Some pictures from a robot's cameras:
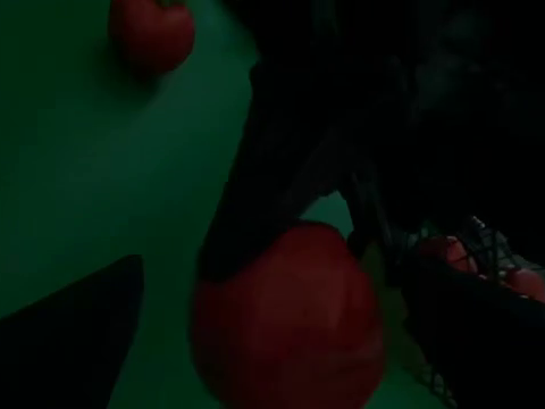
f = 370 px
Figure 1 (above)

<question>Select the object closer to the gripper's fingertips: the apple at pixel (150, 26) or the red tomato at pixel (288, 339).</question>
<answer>the red tomato</answer>
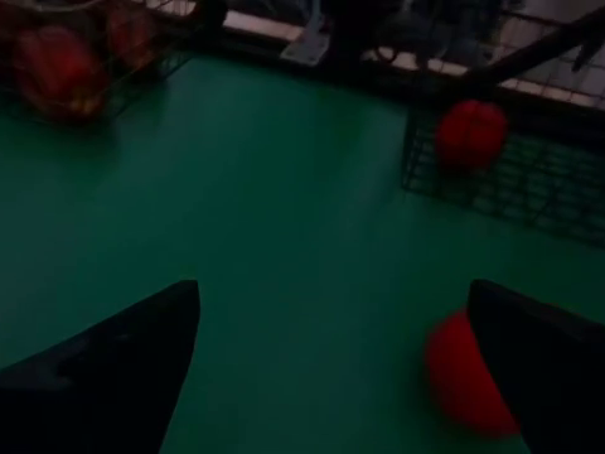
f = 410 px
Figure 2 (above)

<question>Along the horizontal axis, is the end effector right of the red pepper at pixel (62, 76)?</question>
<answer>yes</answer>
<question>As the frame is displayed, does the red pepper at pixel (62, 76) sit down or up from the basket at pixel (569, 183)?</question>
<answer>up</answer>
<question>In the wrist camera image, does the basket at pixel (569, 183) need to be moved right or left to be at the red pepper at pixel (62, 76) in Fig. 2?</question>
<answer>left</answer>
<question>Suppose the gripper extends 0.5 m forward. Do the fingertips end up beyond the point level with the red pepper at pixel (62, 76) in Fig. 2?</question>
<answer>yes</answer>
